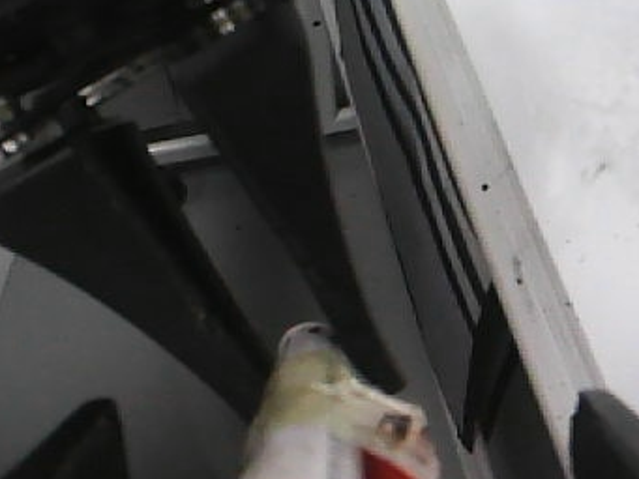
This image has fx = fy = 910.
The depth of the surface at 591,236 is 25.7 centimeters.
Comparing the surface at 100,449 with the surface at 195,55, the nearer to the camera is the surface at 100,449.
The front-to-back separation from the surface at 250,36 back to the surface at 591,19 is 13.0 centimeters.
